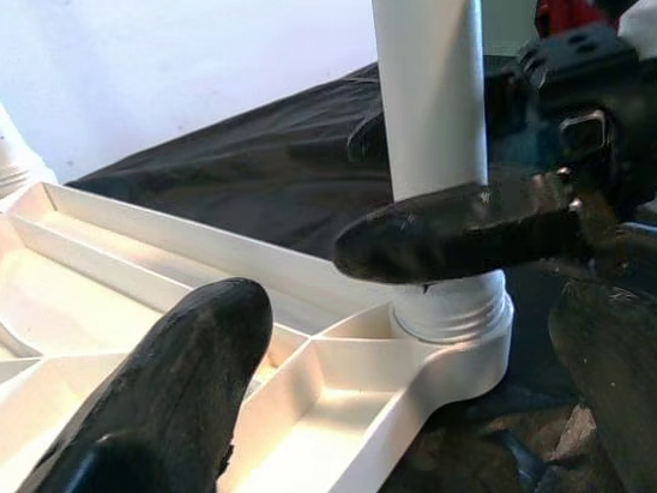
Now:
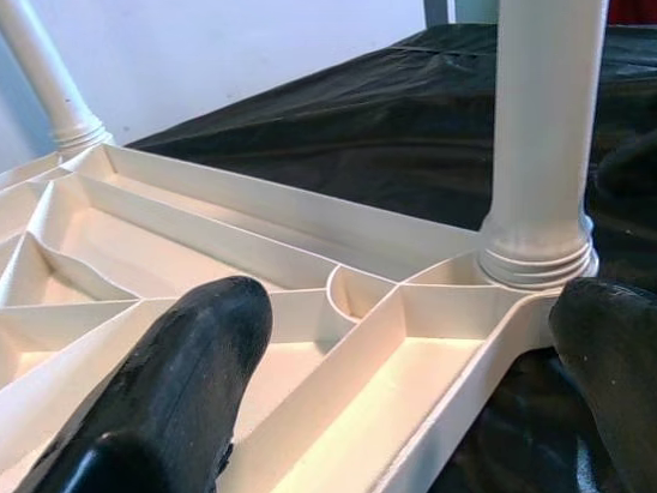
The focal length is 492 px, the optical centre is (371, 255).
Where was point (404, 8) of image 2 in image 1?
[358, 40]
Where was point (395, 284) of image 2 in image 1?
[307, 338]
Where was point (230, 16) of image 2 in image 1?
[180, 48]
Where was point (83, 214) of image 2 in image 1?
[14, 255]
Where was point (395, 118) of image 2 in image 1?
[339, 153]
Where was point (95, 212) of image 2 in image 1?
[26, 255]
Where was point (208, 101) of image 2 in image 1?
[158, 132]
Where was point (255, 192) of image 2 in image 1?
[189, 235]
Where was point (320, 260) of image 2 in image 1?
hidden
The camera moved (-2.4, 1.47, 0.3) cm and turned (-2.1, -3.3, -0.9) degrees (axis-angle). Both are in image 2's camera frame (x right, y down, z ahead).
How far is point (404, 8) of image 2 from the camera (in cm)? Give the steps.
Match in image 1: (358, 40)
Lens distortion: small
With the camera's turn undone = (358, 40) rotated by (2.1, 3.3, 0.9) degrees = (390, 18)
Shift in x = 390 - 404 = -14 px
Pixels from centre = 390 - 371 = 19 px
Depth = (focal length × move right - pixels from centre × move ahead) / shift = (492 × (-2.4) - 19 × 0.3) / (-14) = (-1180.8 - 5.7) / (-14) = -1186.5 / (-14) = 84.8 cm
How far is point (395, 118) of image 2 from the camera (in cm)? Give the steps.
Match in image 1: (339, 153)
Lens distortion: small
With the camera's turn undone = (339, 153) rotated by (2.1, 3.3, 0.9) degrees = (369, 134)
Shift in x = 369 - 395 = -26 px
Pixels from centre = 369 - 371 = -2 px
Depth = (focal length × move right - pixels from centre × move ahead) / shift = (492 × (-2.4) - (-2) × 0.3) / (-26) = (-1180.8 - (-0.6)) / (-26) = -1180.2 / (-26) = 45.4 cm
